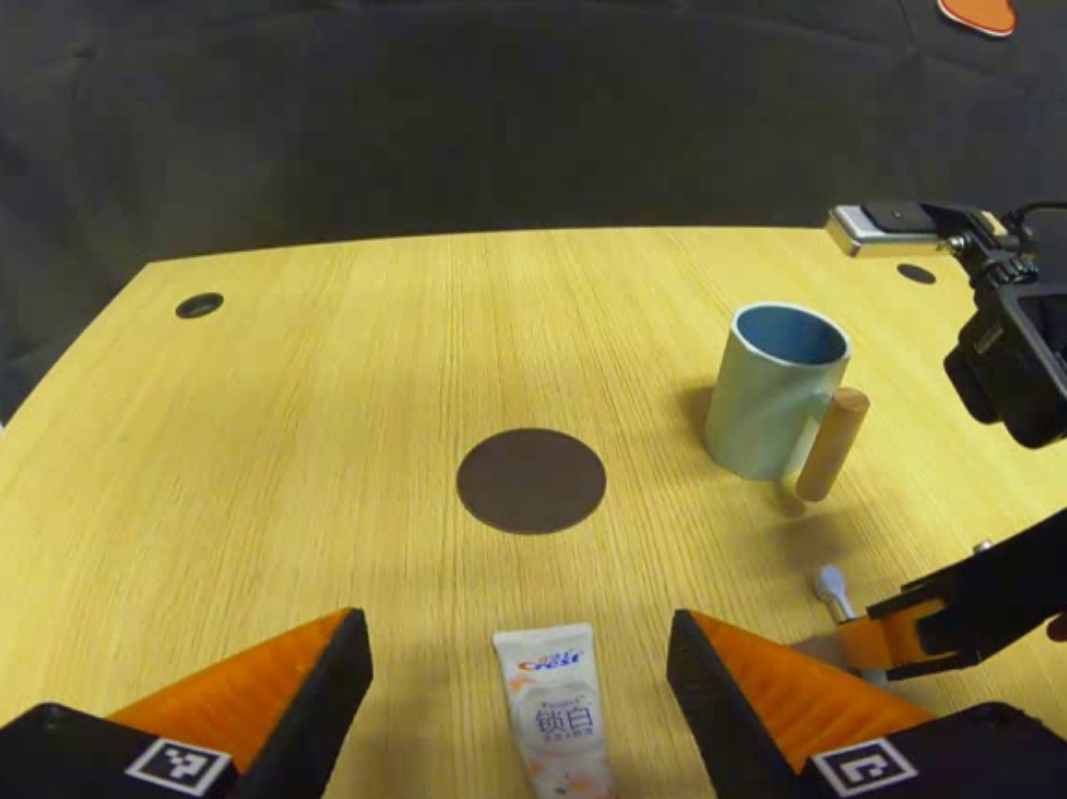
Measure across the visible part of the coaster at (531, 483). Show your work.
Real size ~ 10.0 cm
Edges: (455, 481), (607, 481)
Size in the image = 607 - 455 = 152 px
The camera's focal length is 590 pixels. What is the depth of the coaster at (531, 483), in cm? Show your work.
Distance from the camera = focal length * real size / size in the image = 590 * 10.0 / 152 = 38.8 cm
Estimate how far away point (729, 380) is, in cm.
34.7
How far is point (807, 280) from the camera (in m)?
0.610
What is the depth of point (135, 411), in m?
0.441
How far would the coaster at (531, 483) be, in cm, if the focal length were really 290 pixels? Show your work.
Distance from the camera = focal length * real size / size in the image = 290 * 10.0 / 152 = 19.1 cm
